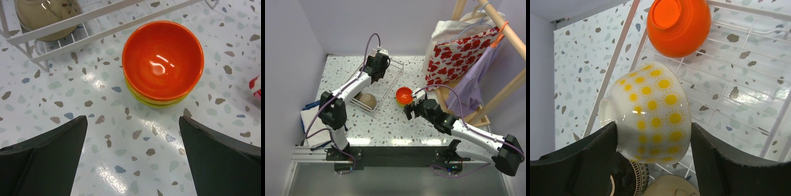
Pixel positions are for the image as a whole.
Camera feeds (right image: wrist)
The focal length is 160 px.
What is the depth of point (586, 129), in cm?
26.7
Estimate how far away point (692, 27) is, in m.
0.23
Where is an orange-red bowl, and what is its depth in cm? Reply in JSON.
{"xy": [679, 25], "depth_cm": 22.5}
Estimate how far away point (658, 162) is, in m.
0.14
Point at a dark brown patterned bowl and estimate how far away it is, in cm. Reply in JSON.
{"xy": [630, 179], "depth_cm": 25.4}
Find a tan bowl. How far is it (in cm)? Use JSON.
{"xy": [670, 188], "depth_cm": 23.5}
